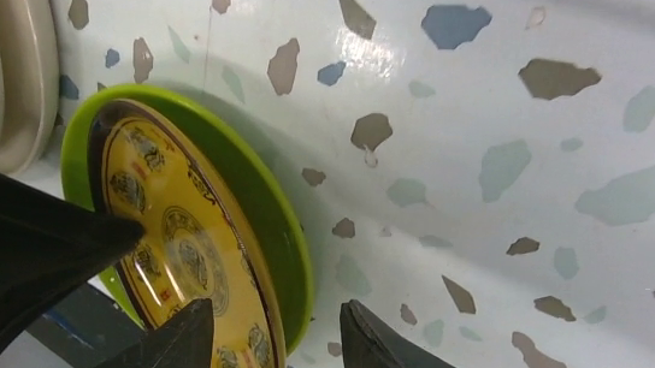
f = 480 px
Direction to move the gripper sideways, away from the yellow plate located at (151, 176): right.
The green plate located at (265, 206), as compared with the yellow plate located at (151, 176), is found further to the right in the image.
